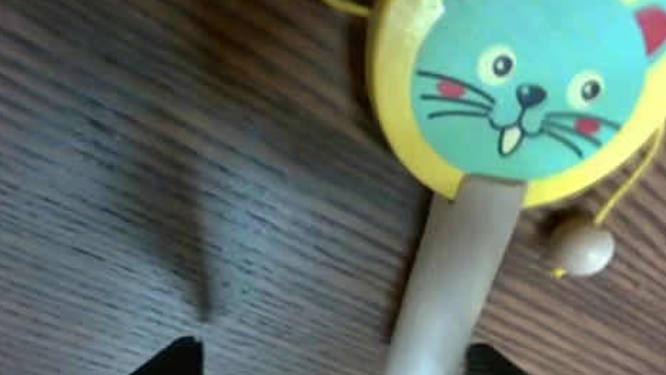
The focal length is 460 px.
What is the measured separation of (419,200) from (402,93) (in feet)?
0.091

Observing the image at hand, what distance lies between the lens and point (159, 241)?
9.1 centimetres

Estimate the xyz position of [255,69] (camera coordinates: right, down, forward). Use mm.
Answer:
(-13, -19, 76)

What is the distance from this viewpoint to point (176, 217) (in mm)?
89

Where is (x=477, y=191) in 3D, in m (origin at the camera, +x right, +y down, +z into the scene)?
(0.024, 0.001, 0.079)

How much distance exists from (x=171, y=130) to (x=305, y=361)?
0.065 metres

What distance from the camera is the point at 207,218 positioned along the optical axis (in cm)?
9.0

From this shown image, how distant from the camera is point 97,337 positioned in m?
0.103

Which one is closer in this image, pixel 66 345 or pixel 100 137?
pixel 100 137

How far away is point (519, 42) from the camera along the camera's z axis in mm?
68

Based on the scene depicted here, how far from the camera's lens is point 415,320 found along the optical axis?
0.306ft

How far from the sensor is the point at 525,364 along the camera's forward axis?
0.121 meters

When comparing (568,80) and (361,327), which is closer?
(568,80)

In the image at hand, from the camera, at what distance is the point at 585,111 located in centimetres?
7.3

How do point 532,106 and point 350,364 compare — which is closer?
point 532,106

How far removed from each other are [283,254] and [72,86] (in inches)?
1.91

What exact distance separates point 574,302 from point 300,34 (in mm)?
90

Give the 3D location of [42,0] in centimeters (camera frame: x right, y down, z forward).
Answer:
(-4.3, -2.8, 6.9)

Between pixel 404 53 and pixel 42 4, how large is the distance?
54 millimetres

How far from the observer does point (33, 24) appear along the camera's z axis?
7.0cm

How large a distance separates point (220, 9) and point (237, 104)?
15mm
